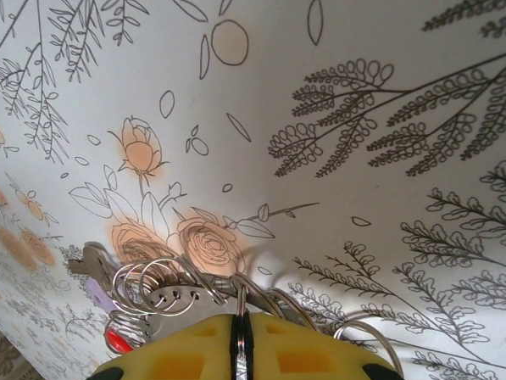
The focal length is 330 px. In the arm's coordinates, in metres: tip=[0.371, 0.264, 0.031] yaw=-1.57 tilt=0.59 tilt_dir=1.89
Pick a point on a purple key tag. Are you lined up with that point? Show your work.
Purple key tag: pixel (100, 297)
Spot straight below the gripper: (270, 286)
Offset right in the image ≈ -0.100 m
Offset up in the image ≈ -0.066 m
Image right, in the arm's axes = (cos(yaw), sin(yaw)) = (cos(-1.57), sin(-1.57)) = (0.001, -1.000)
Image up, in the arm's axes = (-sin(yaw), cos(yaw)) = (1.000, 0.001)
Move = offset right × image right + offset up × image up = -0.100 × (0.001, -1.000) + (-0.066) × (1.000, 0.001) = (-0.066, 0.100) m
Target = tip + move = (0.371, 0.264) + (-0.066, 0.100) = (0.305, 0.364) m
Distance to move = √((-0.066)² + 0.100²) = 0.120 m
Lined up (within 0.02 m)? 0.120 ≥ 0.02, so no
